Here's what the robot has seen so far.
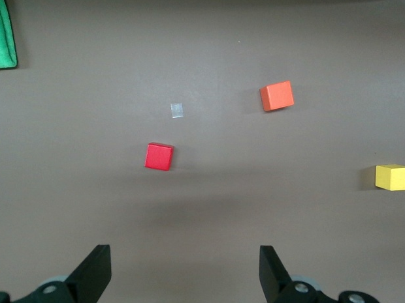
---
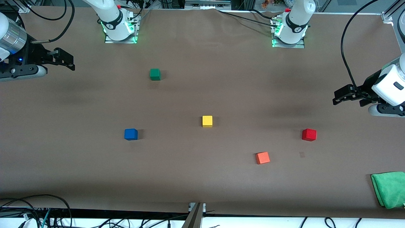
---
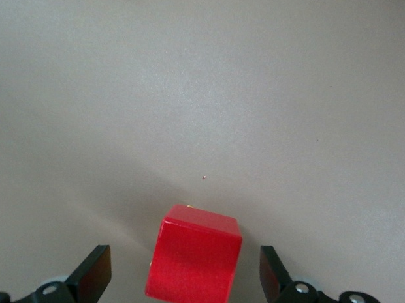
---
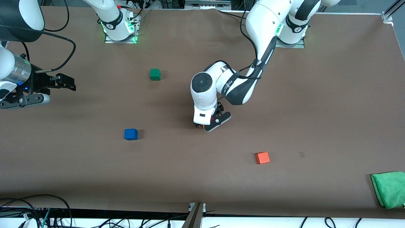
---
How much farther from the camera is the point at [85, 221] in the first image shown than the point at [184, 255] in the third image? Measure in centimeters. 40.0 cm
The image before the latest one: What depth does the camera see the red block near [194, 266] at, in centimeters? 15.9 cm
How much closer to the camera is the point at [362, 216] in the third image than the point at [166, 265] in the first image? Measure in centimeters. 33.7 cm
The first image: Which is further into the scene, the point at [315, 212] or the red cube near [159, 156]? the point at [315, 212]
